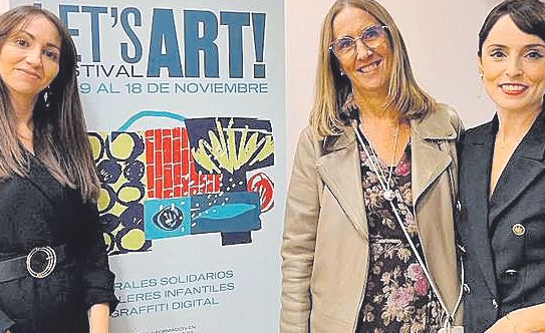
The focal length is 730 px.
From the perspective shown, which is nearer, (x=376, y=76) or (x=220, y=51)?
(x=376, y=76)

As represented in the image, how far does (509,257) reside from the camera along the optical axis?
5.66 feet

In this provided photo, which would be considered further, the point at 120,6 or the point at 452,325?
the point at 120,6

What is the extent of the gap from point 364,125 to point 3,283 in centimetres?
107

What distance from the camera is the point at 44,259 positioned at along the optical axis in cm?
197

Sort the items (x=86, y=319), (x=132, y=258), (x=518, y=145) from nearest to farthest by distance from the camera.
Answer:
(x=518, y=145)
(x=86, y=319)
(x=132, y=258)

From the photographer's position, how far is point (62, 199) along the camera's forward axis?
2021mm

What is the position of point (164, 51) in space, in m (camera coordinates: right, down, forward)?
(-0.37, -0.39, 2.47)

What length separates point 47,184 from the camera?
199 cm

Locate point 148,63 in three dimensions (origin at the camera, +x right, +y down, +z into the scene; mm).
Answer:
(-421, -348, 2461)

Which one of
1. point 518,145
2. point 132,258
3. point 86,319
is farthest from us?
point 132,258

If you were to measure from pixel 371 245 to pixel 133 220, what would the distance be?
0.90 metres

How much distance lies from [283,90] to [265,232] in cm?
53

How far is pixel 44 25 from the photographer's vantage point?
200cm

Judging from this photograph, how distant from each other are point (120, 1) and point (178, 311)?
1.08 metres

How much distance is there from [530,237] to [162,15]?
143 cm

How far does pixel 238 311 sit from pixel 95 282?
0.72 m

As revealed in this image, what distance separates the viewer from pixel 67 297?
2021 millimetres

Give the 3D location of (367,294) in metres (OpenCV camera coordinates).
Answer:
(0.26, 0.35, 1.97)

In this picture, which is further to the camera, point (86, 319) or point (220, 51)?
point (220, 51)

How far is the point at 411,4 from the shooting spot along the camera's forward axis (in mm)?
2960

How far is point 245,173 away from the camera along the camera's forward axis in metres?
2.64

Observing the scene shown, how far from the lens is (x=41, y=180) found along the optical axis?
199 cm
